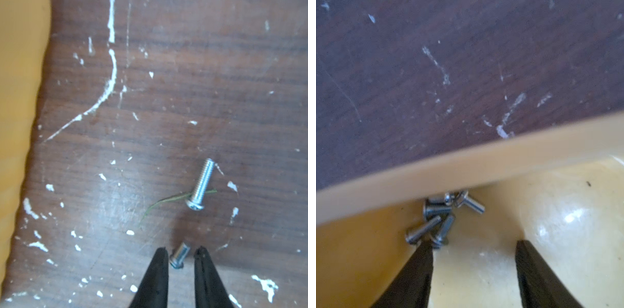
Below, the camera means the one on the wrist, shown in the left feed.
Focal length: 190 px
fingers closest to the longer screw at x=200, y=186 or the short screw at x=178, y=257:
short screw
